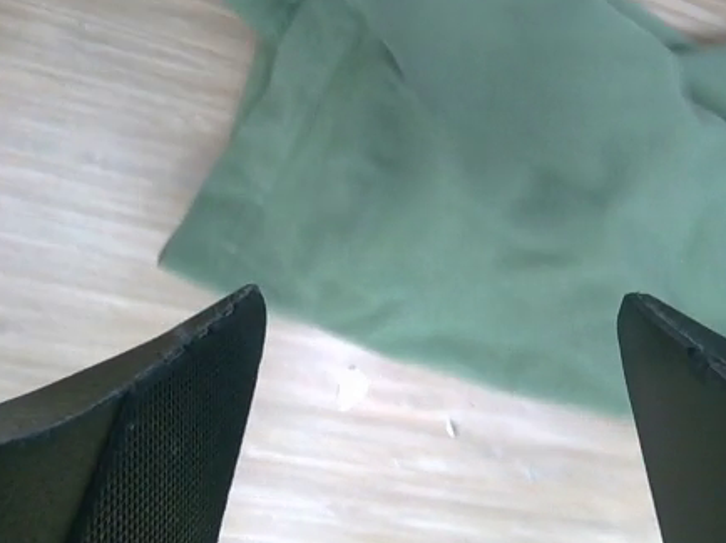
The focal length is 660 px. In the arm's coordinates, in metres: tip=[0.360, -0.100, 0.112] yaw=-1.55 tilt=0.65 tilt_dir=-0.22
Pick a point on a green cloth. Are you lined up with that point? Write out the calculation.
Green cloth: at (387, 142)
Where the gripper would land if lowered straight down: (406, 214)
Offset right in the image ≈ -0.006 m
Offset up in the image ≈ 0.025 m
Image right, in the arm's axes = (cos(yaw), sin(yaw)) = (cos(-1.55), sin(-1.55)) = (0.021, -1.000)
Image up, in the arm's axes = (-sin(yaw), cos(yaw)) = (1.000, 0.021)
Move = offset right * image right + offset up * image up = -0.006 * (0.021, -1.000) + 0.025 * (1.000, 0.021) = (0.025, 0.007) m
Target = tip + move = (0.360, -0.100) + (0.025, 0.007) = (0.385, -0.093) m
Length of the move = sqrt(0.025^2 + 0.007^2) = 0.026 m
Lined up (within 0.02 m)? 0.026 >= 0.02, so no
